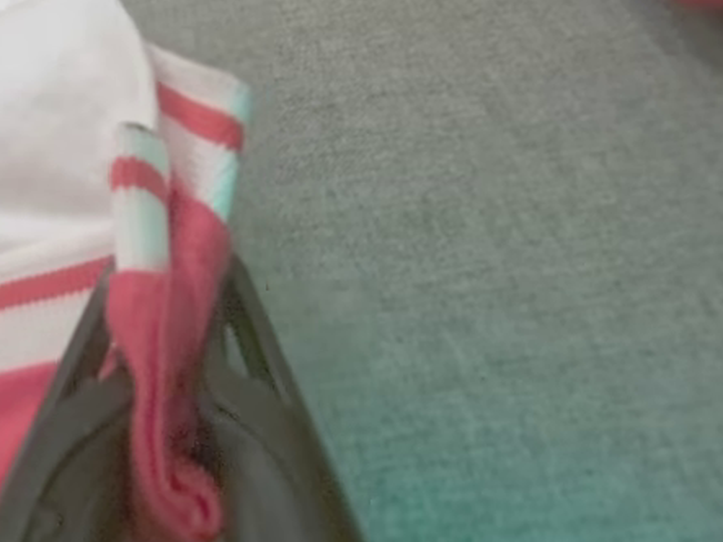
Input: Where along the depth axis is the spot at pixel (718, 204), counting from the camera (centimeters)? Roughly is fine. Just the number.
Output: 15
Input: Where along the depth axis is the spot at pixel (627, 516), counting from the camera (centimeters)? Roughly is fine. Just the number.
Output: 12
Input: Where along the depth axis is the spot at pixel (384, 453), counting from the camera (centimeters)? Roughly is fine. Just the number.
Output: 12
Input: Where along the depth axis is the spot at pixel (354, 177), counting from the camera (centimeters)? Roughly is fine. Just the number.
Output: 15
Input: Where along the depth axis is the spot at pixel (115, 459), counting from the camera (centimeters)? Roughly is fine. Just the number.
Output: 7
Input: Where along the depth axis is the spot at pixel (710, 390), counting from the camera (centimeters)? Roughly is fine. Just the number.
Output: 13
